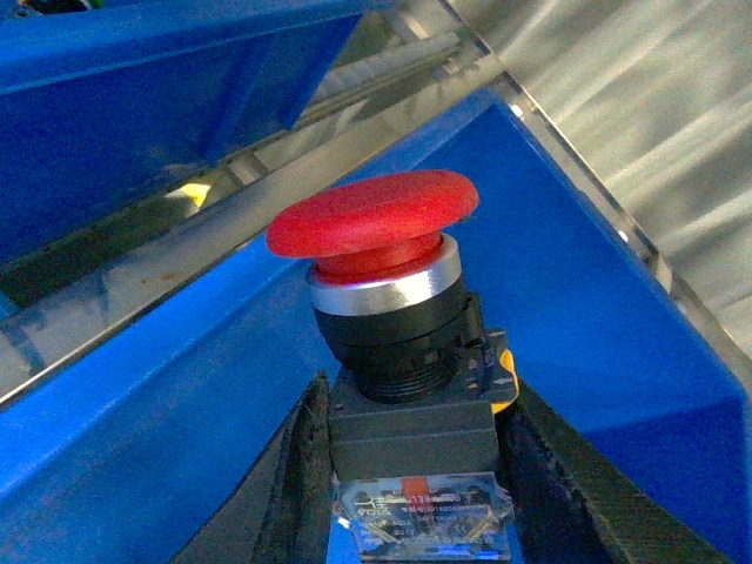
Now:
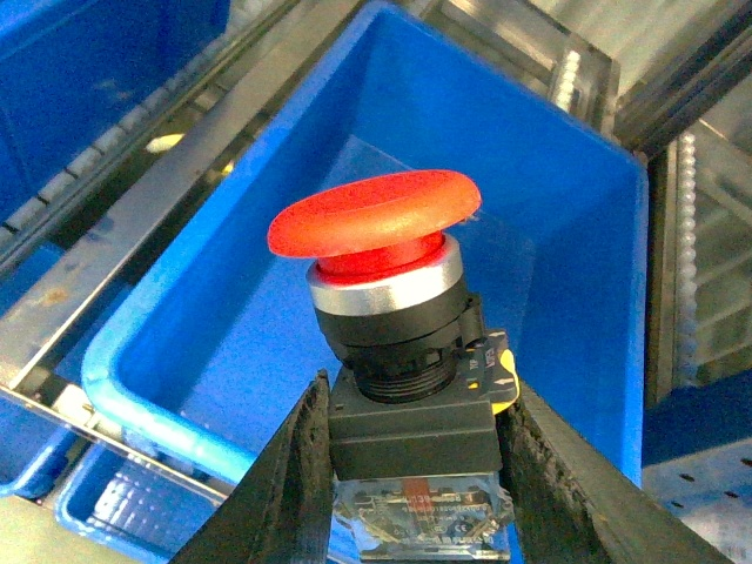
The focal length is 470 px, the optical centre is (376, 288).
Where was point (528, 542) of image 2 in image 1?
on the gripper
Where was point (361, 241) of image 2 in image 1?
moved
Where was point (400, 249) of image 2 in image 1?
moved
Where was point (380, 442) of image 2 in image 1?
moved
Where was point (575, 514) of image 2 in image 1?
on the gripper
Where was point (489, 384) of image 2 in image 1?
on the gripper
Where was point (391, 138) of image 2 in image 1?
hidden
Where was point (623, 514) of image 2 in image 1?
on the gripper
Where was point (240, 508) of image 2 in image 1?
on the gripper
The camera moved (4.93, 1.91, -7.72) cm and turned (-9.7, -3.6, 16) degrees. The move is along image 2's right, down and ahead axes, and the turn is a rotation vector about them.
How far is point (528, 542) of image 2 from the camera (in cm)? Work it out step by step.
Same point in image 1: it moves with the camera, so can't triangulate
Estimated depth ≈ 7.9 cm
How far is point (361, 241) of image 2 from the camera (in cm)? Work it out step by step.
Same point in image 1: it moved, so can't triangulate
Estimated depth ≈ 7.3 cm
